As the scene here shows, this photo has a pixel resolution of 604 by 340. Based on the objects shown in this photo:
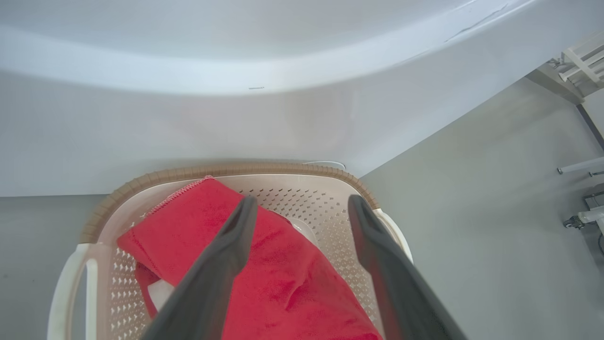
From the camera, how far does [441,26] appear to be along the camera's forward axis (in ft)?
0.43

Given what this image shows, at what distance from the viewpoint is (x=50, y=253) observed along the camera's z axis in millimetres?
265

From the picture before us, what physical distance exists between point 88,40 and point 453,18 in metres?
0.19

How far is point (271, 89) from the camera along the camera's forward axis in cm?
15.4

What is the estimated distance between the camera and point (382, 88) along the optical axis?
163 millimetres

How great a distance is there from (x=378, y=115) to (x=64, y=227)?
0.38m

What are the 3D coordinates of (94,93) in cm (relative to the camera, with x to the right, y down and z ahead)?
(-11.7, -4.0, 12.7)

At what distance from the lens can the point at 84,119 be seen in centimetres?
13.9

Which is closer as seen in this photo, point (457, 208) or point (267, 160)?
point (267, 160)

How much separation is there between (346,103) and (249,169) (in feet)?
0.37

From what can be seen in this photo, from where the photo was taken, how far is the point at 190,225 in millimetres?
206

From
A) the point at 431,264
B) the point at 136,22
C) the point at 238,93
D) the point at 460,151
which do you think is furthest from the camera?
the point at 460,151

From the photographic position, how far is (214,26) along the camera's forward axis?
11.2cm

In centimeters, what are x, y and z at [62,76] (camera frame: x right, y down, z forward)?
(-12.3, -4.6, 11.4)

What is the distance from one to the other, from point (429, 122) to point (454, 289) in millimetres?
440

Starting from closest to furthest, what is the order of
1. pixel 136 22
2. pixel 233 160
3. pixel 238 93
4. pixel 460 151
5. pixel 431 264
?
pixel 136 22, pixel 238 93, pixel 233 160, pixel 431 264, pixel 460 151

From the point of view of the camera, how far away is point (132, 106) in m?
0.14

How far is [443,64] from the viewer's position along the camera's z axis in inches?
5.89

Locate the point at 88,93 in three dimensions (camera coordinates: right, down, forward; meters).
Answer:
(-0.120, -0.040, 0.126)

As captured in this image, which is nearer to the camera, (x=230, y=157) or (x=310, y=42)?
(x=310, y=42)

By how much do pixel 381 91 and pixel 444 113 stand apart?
0.08 meters

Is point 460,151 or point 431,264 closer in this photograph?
point 431,264

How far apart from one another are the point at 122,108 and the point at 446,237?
624mm
